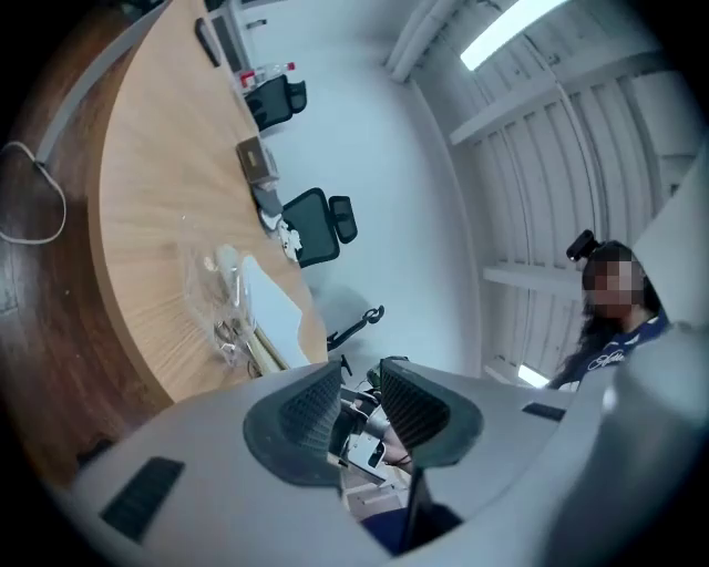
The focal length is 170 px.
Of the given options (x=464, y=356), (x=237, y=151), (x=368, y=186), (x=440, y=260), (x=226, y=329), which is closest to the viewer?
(x=226, y=329)

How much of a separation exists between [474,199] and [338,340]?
2.211 meters

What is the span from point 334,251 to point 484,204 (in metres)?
1.990

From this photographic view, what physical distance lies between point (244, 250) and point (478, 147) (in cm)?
261.6

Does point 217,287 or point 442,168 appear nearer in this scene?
point 217,287

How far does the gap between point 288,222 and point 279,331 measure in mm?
954

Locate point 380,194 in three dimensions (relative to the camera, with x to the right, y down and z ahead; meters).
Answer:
(0.238, -0.886, 1.586)

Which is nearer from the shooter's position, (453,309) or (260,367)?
(260,367)

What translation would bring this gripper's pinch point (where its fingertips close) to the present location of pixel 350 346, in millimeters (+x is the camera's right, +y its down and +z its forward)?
(-84, 703, 1762)

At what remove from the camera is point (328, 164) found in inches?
56.84

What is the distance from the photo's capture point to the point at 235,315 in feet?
0.593

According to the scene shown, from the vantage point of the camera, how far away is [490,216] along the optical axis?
1.755 metres

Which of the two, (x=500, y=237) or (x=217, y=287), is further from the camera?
(x=500, y=237)

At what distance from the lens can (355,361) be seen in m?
1.926

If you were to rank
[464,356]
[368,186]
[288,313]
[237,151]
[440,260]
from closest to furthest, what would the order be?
[288,313]
[237,151]
[368,186]
[440,260]
[464,356]

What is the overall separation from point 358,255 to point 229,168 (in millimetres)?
1432

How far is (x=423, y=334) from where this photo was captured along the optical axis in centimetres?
203.6

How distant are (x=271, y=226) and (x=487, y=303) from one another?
104.91 inches

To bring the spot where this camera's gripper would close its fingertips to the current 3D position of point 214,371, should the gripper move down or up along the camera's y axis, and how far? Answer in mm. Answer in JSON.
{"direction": "down", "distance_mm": 34}

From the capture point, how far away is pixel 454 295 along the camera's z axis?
198.7cm

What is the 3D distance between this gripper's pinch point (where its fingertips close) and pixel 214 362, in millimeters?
152

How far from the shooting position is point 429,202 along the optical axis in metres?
1.682

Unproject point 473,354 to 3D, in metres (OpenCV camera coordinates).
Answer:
(1.899, 1.208, 2.286)

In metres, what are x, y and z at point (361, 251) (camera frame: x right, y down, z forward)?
(0.046, -0.297, 1.679)

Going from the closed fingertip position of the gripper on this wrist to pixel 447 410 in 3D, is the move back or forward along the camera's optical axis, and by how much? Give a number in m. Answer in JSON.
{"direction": "back", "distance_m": 0.057}

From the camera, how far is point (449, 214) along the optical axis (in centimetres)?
175.0

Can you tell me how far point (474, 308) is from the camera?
6.867 feet
